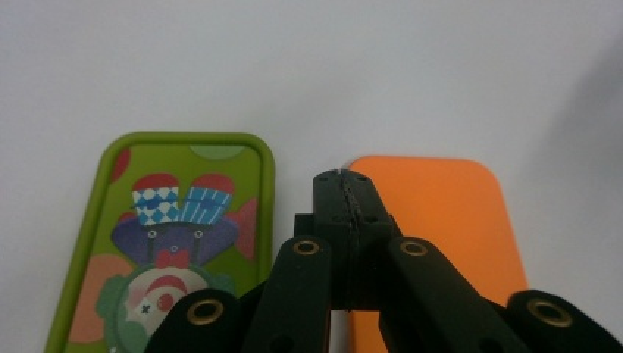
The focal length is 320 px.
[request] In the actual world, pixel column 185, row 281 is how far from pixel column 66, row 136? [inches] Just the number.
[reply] 4.0
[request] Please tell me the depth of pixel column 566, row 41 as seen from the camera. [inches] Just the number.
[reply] 8.7
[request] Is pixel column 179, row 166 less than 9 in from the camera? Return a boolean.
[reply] True
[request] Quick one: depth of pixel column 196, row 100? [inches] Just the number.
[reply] 6.8
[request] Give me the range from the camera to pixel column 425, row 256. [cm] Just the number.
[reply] 6.9
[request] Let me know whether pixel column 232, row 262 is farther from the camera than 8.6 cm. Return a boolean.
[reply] True
